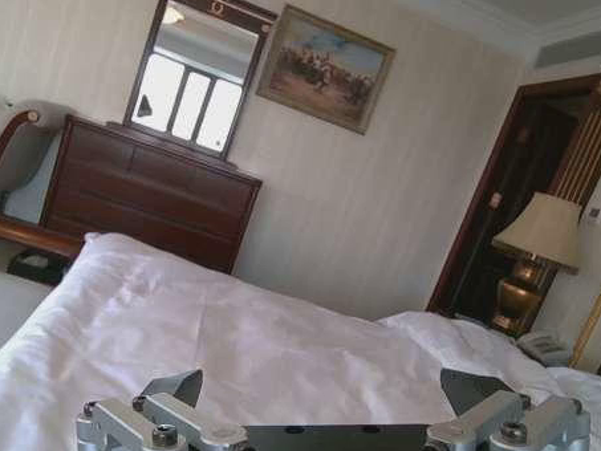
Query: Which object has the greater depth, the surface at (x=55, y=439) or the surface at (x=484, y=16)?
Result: It would be the surface at (x=484, y=16).
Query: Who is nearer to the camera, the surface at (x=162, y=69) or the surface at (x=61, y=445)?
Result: The surface at (x=61, y=445) is closer.
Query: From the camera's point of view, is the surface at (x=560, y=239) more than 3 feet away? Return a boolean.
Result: True
